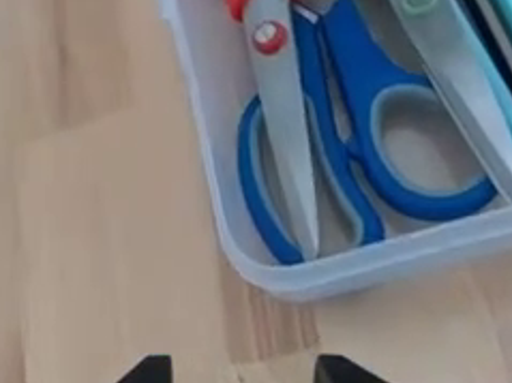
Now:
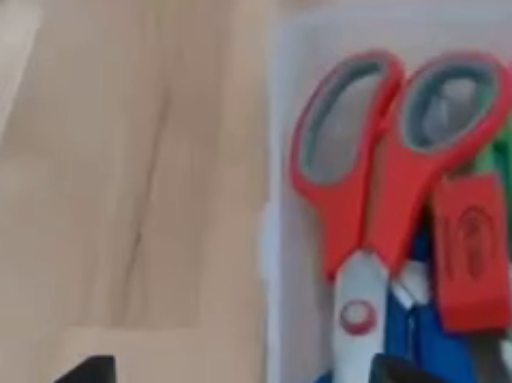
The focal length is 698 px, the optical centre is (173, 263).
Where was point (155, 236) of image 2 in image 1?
[76, 43]
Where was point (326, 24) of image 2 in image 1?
out of view
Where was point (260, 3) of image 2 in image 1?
out of view
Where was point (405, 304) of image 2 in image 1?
[311, 19]
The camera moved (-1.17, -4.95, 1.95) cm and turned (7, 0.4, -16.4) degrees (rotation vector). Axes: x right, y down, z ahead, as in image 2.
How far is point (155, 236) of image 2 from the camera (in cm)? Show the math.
Same point in image 1: (76, 43)
Lens distortion: small
Corrected for the turn = (76, 43) rotated by (-7, -0.4, 16.4) degrees = (126, 114)
Parallax in y = 114 - 236 = -122 px
Pixels from centre = 114 - 263 = -149 px
Depth = (focal length · move down - pixels from centre · move ahead) / parallax = (698 · (-4.95) - (-149) · 1.95) / (-122) = (-3455.1 - (-290.55)) / (-122) = -3164.55 / (-122) = 25.9 cm
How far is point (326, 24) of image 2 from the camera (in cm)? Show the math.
Same point in image 1: out of view, so can't triangulate
Depth ≈ 27.8 cm
